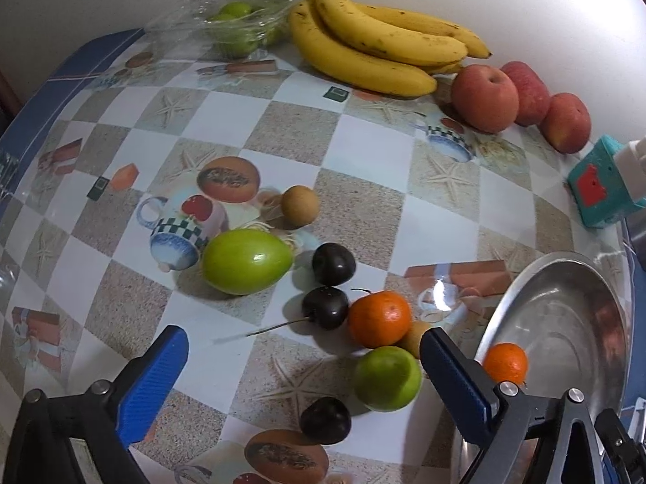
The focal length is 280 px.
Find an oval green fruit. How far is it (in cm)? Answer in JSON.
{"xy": [247, 261], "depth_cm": 15.1}
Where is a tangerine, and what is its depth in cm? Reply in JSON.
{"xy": [380, 319], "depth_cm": 13.7}
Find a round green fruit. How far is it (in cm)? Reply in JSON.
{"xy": [387, 378], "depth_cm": 11.3}
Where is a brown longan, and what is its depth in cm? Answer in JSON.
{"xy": [300, 206], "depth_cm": 17.5}
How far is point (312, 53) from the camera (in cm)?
23.0
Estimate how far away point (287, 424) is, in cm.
14.6
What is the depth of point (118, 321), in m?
0.168
